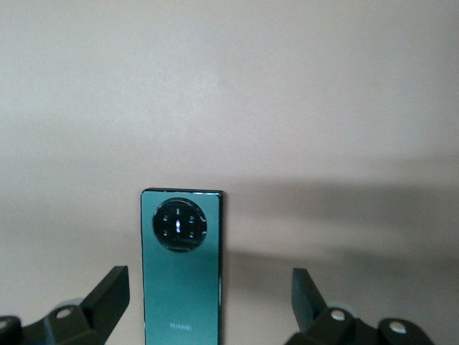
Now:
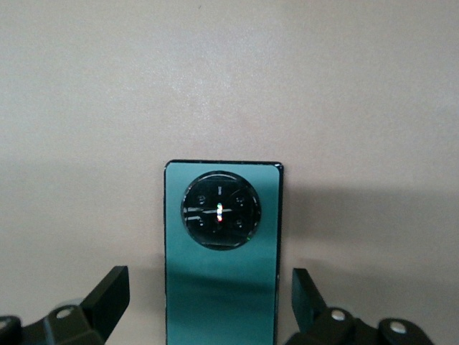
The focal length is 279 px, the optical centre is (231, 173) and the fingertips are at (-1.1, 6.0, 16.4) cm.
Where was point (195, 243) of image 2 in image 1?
[162, 247]
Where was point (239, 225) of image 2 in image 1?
[191, 235]
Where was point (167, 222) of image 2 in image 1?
[143, 233]
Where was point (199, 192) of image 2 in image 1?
[163, 212]
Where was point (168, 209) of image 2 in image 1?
[143, 224]
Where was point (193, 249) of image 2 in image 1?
[161, 251]
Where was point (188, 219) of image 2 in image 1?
[157, 231]
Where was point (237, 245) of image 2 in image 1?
[190, 249]
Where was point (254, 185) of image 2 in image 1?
[202, 207]
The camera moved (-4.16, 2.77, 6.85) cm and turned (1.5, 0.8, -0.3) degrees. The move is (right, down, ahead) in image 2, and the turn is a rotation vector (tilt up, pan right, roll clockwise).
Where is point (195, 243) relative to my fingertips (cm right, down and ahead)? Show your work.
In image 1: (162, 247)
Lens distortion: small
Corrected for the turn = (162, 247) rotated by (-1.5, -0.8, 0.3) degrees = (157, 255)
Parallax in x = 157 - 195 = -38 px
Pixels from centre = 157 - 231 = -74 px
Depth = (focal length * move right - pixels from centre * move ahead) / parallax = (279 * (-4.16) - (-74) * 6.85) / (-38) = (-1160.64 - (-506.9)) / (-38) = -653.74 / (-38) = 17.2 cm
Right of the camera = (x - centre x) * depth / focal length = (195 - 231) * 17.2 / 279 = -2.2 cm
Down from the camera = (y - centre y) * depth / focal length = (243 - 173) * 17.2 / 279 = 4.3 cm
From the fingertips = (right, down, depth) - fingertips = (-2.2, 4.3, 17.2) - (-1.1, 6.0, 16.4) = (-1.1, -1.7, 0.8) cm
Is that point where the fingertips would close? maybe
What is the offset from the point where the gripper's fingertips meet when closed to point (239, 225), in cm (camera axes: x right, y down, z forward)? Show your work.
In image 1: (191, 235)
Lens distortion: small
Corrected for the turn = (191, 235) rotated by (-1.5, -0.8, 0.3) degrees = (186, 243)
Parallax in x = 186 - 239 = -53 px
Pixels from centre = 186 - 231 = -45 px
Depth = (focal length * move right - pixels from centre * move ahead) / parallax = (279 * (-4.16) - (-45) * 6.85) / (-53) = (-1160.64 - (-308.25)) / (-53) = -852.39 / (-53) = 16.1 cm
Right of the camera = (x - centre x) * depth / focal length = (239 - 231) * 16.1 / 279 = 0.5 cm
Down from the camera = (y - centre y) * depth / focal length = (225 - 173) * 16.1 / 279 = 3.0 cm
From the fingertips = (right, down, depth) - fingertips = (0.5, 3.0, 16.1) - (-1.1, 6.0, 16.4) = (1.6, -3.0, -0.3) cm
Is that point where the fingertips would close? no
